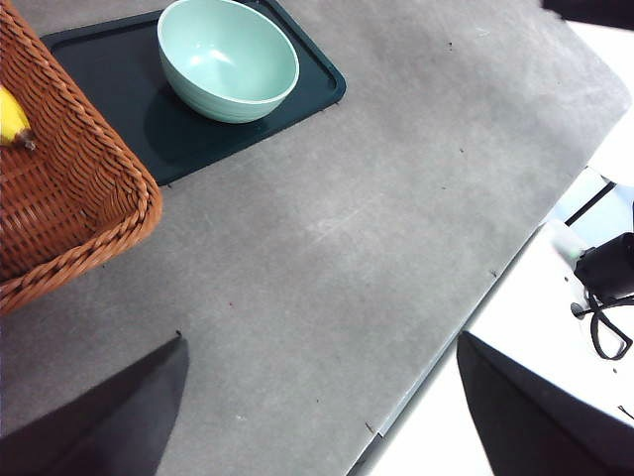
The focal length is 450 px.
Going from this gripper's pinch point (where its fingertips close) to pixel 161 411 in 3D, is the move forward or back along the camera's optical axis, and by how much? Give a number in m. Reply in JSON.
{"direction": "back", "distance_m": 0.018}

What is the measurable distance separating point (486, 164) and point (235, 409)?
0.413m

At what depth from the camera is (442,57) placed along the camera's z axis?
0.623 m

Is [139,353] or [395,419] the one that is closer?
[139,353]

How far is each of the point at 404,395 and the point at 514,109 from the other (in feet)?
1.501

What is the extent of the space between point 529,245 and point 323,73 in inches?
11.97

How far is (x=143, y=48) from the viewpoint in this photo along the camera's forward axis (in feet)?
1.377

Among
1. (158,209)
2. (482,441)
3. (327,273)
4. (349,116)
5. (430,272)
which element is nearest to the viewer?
(482,441)

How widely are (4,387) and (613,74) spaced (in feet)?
3.280

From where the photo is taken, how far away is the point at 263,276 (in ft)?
1.199

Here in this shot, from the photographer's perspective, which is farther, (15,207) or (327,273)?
(327,273)

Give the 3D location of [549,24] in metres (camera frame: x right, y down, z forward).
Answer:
(0.408, -0.389, 0.819)

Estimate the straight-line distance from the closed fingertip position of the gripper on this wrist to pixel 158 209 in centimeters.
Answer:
20.5

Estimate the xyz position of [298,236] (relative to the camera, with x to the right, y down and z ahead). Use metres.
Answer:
(-0.023, -0.002, 0.396)

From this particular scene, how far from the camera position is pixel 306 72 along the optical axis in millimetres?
494

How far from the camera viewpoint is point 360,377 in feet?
1.180

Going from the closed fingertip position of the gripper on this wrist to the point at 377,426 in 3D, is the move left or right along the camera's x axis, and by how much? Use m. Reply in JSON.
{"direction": "right", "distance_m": 0.040}

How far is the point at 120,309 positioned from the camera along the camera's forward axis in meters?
0.311

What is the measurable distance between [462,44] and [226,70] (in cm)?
38.6

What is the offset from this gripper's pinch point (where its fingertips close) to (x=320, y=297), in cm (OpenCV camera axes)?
(-0.4, 2.0, 25.5)

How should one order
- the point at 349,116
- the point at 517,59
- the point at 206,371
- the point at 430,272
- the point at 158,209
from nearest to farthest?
the point at 158,209, the point at 206,371, the point at 430,272, the point at 349,116, the point at 517,59

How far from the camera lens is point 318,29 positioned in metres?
0.541

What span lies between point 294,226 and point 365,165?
11.8 centimetres

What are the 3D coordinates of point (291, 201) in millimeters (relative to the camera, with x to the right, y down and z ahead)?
(-30, -34, 410)

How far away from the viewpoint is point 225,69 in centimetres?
44.4

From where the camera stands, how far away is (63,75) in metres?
0.303

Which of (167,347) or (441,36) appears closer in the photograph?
(167,347)
